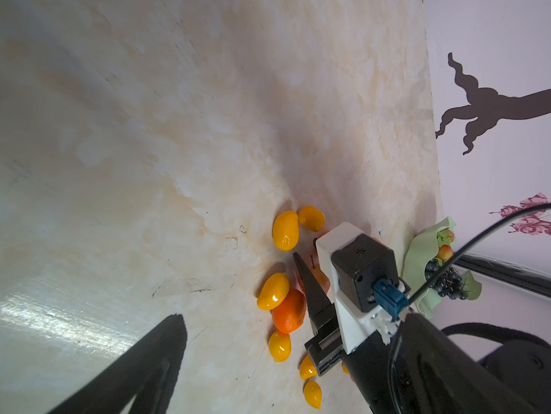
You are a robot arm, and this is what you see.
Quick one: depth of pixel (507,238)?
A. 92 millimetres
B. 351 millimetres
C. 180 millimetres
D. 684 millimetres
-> D
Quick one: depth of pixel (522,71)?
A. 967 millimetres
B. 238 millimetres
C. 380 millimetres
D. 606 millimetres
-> C
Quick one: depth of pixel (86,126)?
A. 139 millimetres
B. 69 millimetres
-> A
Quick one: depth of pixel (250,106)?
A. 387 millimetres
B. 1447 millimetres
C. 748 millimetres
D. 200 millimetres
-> D
